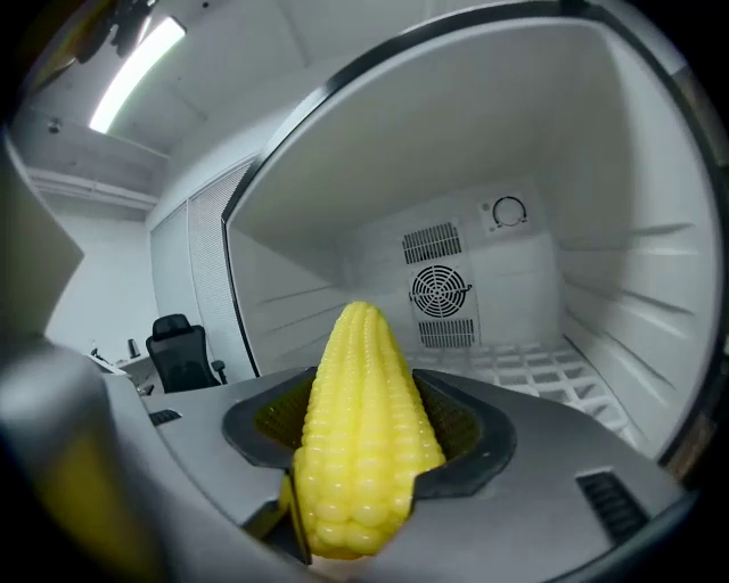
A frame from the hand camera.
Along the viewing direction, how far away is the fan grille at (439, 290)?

9.3 inches

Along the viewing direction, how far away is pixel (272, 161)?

4.0 inches

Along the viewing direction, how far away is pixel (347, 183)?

6.1 inches

